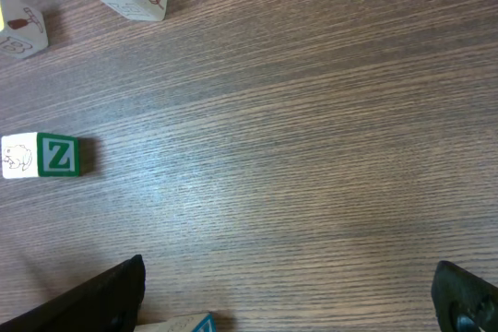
[request] What about the green-faced cube at column 40, row 153, within 9 centimeters of the jaw tips? True or false?
[reply] False
